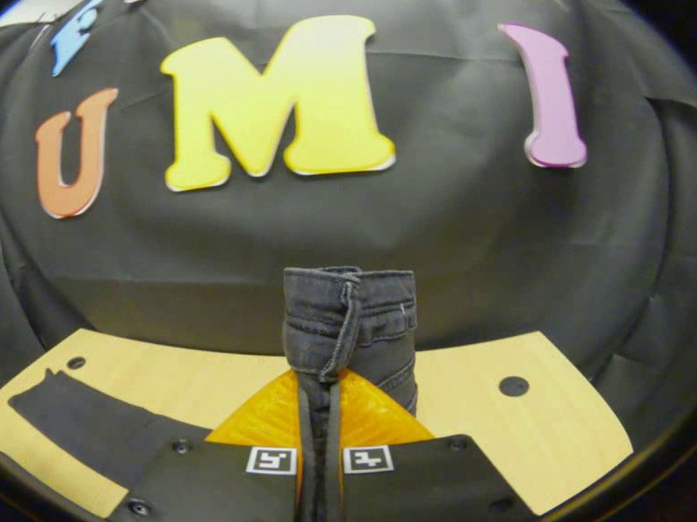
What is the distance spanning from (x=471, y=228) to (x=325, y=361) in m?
0.398

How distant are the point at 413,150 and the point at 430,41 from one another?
246 millimetres

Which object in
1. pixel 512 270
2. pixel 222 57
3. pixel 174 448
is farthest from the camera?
pixel 512 270

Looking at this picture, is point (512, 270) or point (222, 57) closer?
point (222, 57)

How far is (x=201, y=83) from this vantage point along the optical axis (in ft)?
1.143

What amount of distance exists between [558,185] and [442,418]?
0.482 meters

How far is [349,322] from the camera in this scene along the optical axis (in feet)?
0.409

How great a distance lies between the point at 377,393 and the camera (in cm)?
11.5

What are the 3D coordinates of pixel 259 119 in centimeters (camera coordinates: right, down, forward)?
(-13.2, -24.8, 37.7)

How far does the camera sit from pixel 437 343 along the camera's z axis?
1.672ft

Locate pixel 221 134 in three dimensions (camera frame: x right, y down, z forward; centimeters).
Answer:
(-19.6, -22.8, 38.2)

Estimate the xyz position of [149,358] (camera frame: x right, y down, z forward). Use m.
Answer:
(-0.417, 0.245, 0.478)

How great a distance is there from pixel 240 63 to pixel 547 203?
601mm

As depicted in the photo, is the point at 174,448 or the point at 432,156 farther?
the point at 432,156

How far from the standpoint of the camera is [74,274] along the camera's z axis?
1.450 feet

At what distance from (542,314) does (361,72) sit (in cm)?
61.8

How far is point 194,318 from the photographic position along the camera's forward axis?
1.593ft

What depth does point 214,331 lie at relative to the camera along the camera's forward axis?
500 mm

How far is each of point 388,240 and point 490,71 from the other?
39.5 centimetres

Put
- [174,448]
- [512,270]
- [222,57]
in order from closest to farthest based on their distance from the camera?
[174,448] < [222,57] < [512,270]

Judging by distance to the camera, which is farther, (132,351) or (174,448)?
(132,351)

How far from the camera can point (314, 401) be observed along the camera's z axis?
0.115 m

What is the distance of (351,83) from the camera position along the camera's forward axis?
36.7cm
